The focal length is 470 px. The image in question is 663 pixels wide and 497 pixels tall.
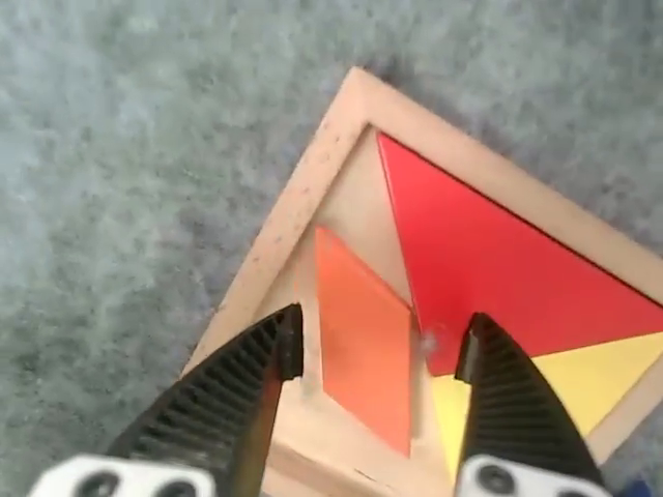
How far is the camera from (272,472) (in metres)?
0.150

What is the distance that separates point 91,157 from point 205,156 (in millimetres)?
32

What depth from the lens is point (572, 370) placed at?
13.3 cm

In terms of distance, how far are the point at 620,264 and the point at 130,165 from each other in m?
0.135

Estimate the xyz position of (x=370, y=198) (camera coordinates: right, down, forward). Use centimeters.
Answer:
(1.2, -1.2, 12.4)

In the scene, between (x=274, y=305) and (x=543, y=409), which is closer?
(x=543, y=409)

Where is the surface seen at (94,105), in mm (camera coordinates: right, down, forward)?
(-63, -38, 128)

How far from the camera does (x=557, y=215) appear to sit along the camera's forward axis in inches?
4.76

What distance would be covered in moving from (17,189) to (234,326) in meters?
0.074

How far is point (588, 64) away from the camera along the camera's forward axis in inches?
4.69

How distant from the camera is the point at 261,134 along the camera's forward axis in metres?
0.127

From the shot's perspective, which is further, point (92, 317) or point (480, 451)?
point (92, 317)

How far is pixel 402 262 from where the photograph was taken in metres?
0.128

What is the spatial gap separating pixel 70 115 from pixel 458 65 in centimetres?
10.5

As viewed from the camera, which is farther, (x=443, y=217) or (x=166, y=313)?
(x=166, y=313)

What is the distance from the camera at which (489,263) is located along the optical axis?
0.410 ft

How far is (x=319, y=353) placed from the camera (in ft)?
0.471

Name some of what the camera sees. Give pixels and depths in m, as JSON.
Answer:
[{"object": "orange parallelogram", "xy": [362, 342], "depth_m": 0.133}, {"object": "square wooden tray", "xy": [300, 198], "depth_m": 0.124}, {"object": "red triangle", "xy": [497, 270], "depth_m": 0.125}]
